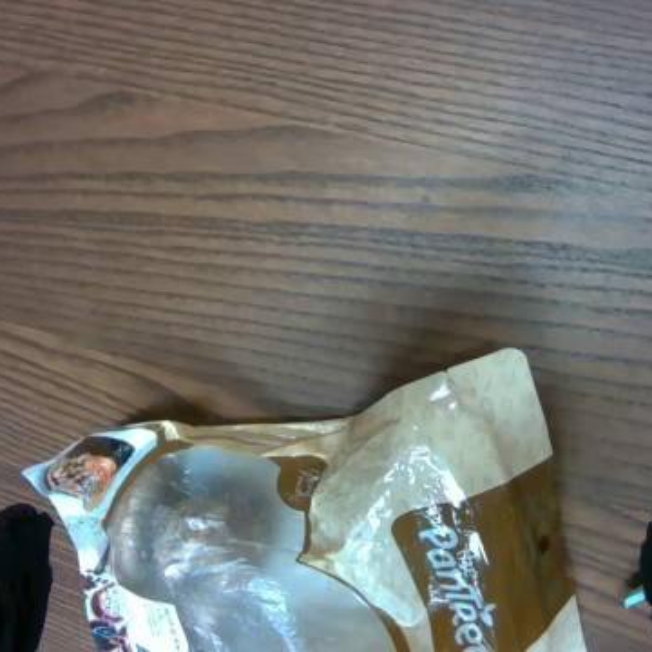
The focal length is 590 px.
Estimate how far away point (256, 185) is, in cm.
25.1
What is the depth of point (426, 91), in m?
0.233
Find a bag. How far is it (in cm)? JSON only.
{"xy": [330, 526], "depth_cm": 21.7}
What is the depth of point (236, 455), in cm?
23.6
